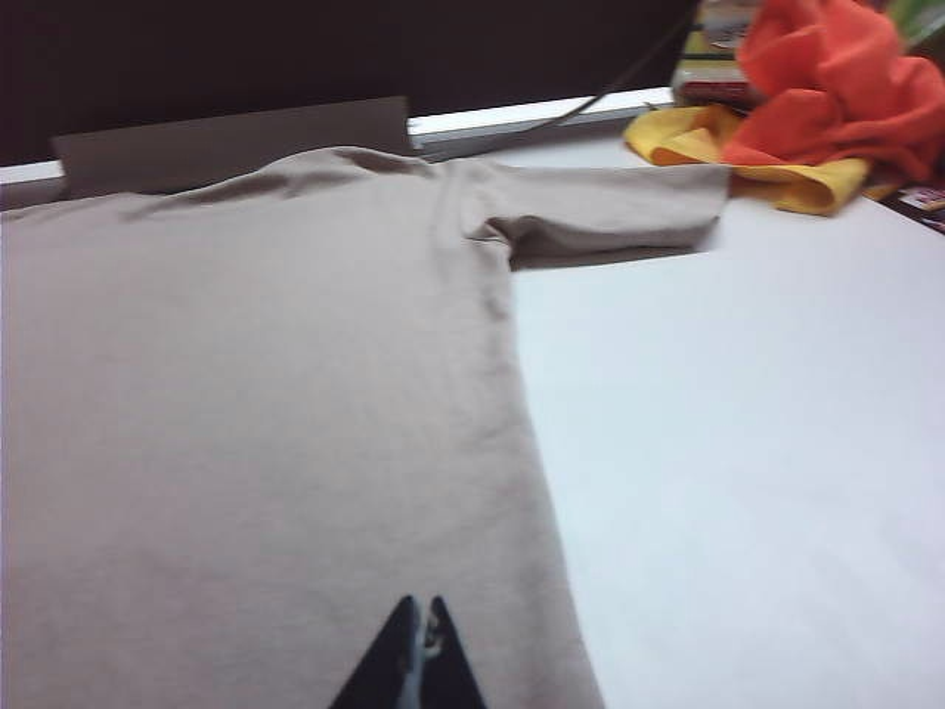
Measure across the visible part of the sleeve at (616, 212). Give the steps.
True span ≈ 20.6 cm
Edge pixels: (464, 209), (718, 214)
Apparent span = √((718 − 464)² + (214 − 209)²) = 254 px
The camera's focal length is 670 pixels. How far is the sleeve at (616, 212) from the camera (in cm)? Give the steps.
Depth = focal length × true span / apparent span = 670 × 20.6 / 254 = 54.3 cm
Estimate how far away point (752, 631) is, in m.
0.23
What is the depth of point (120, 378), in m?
0.40
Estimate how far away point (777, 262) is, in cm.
45.6
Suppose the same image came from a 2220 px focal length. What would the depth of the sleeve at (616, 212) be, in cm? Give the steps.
Depth = focal length × true span / apparent span = 2220 × 20.6 / 254 = 180.0 cm
